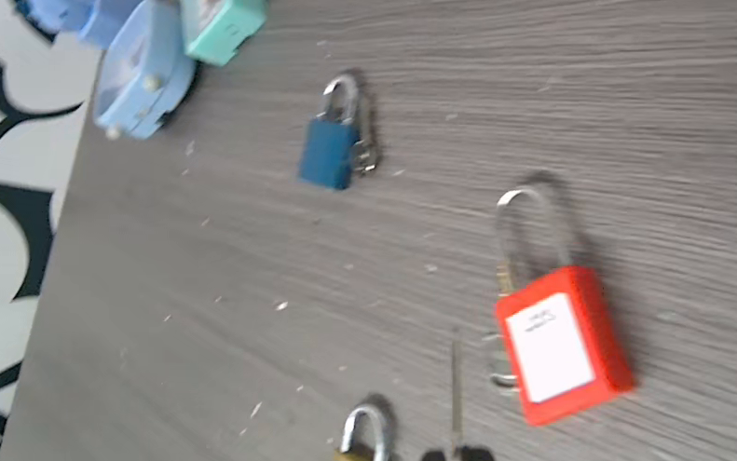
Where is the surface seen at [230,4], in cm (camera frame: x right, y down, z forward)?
(-9.5, -15.0, 43.9)

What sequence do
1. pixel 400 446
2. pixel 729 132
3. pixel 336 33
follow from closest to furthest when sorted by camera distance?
pixel 729 132
pixel 400 446
pixel 336 33

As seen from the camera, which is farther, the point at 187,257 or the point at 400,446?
the point at 187,257

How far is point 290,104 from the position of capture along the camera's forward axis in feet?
1.379

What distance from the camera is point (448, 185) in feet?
1.011

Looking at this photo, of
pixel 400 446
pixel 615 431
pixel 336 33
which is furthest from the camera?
pixel 336 33

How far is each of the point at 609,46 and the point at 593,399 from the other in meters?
0.133

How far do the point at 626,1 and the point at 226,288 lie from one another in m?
0.309

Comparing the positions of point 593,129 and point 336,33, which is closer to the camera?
point 593,129

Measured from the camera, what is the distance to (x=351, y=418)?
0.332 metres

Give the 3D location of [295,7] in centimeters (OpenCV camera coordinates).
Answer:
(-5.0, -14.6, 43.1)

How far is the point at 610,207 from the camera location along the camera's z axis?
0.243 meters

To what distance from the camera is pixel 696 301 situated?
0.215 m

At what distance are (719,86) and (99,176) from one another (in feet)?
1.877

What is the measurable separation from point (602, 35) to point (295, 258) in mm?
220

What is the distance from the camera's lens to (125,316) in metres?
0.551

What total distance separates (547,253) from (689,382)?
2.83 inches

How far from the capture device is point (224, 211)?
46.1 cm

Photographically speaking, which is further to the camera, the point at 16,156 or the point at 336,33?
the point at 16,156

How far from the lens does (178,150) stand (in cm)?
52.5

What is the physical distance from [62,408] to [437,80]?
1.512ft

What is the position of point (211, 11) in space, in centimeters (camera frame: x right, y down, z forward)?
(-11.2, -15.0, 45.7)

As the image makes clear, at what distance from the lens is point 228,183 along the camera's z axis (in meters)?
0.461
